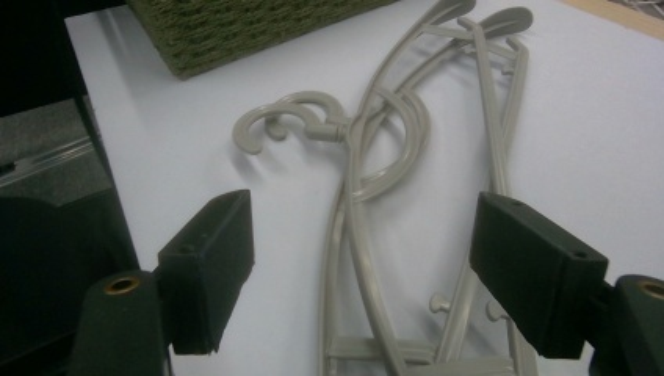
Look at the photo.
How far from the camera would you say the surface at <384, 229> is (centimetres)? 22.0
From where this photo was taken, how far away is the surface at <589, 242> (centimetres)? 20.8
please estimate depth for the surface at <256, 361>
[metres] 0.175
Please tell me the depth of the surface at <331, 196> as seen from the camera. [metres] 0.238
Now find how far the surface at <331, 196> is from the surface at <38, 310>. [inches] 8.3
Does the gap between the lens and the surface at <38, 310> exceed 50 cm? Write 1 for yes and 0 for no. 0
